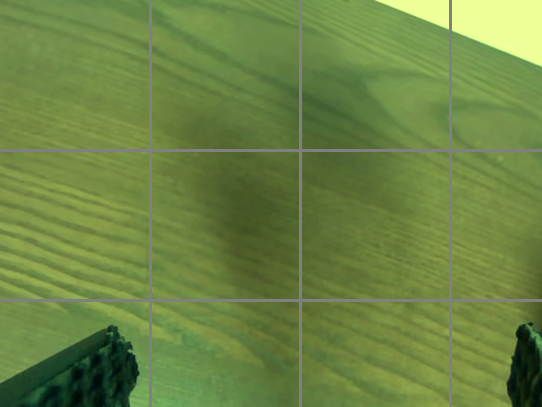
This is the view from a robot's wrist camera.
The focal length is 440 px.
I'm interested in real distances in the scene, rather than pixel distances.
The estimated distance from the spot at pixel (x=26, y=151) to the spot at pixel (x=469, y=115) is 36.4 cm.
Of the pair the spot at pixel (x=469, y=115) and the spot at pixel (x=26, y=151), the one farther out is the spot at pixel (x=469, y=115).
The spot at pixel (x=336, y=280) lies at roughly 32.2 cm from the camera.
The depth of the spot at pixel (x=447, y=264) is 33.5 cm.
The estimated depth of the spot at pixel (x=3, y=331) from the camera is 29.1 cm.
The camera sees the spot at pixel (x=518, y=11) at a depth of 37.6 cm.
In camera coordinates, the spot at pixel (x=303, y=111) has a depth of 36.8 cm.
